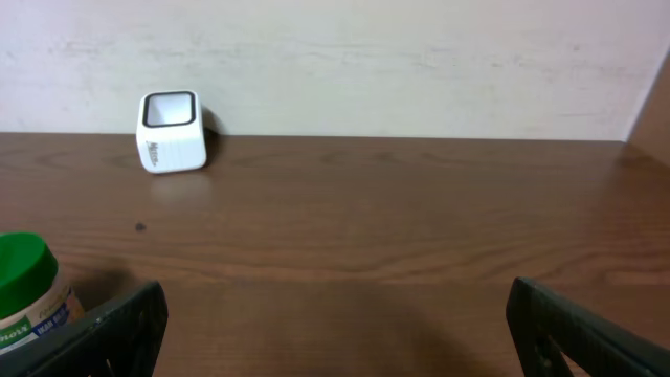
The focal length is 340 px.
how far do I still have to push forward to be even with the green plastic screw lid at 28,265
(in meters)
Around 0.096 m
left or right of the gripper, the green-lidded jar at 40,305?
Left
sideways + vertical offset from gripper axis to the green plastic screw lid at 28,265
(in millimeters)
Left 188 mm, down 59 mm
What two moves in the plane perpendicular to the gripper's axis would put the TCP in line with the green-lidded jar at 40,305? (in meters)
Left 0.183 m, down 0.083 m
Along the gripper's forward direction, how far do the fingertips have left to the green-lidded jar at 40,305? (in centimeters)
Around 8.7 cm
